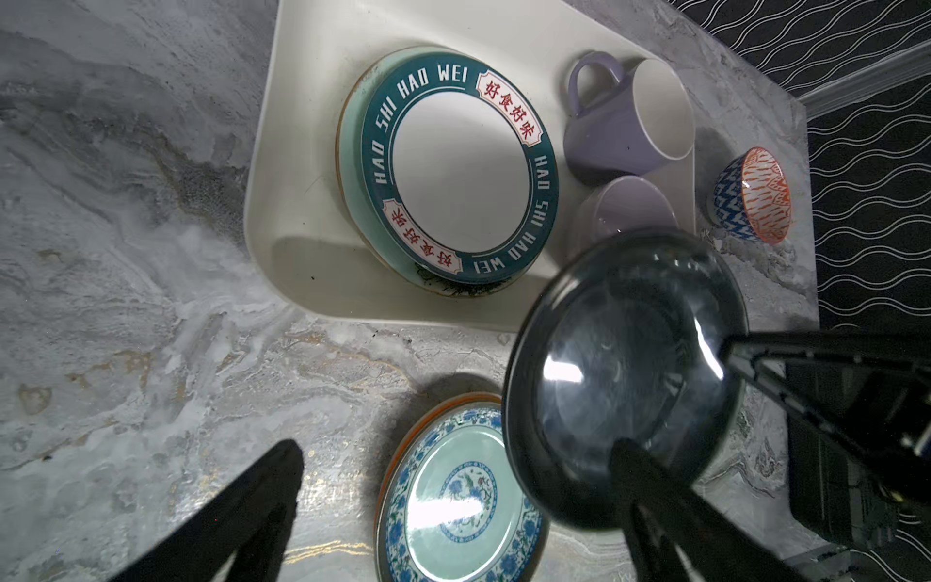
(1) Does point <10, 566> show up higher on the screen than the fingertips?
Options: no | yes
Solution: no
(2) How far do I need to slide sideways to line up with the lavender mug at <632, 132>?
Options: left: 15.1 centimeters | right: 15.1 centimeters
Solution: right: 15.1 centimeters
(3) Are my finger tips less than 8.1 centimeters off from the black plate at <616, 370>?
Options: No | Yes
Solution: No
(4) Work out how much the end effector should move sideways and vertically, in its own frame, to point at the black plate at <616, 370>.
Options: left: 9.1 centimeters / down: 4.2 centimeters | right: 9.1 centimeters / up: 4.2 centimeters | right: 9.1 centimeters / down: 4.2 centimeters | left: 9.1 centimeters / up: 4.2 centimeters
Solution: right: 9.1 centimeters / down: 4.2 centimeters
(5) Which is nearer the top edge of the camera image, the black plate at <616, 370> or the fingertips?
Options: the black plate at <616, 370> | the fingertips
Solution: the black plate at <616, 370>
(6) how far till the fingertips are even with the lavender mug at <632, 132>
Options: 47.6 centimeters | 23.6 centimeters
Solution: 23.6 centimeters
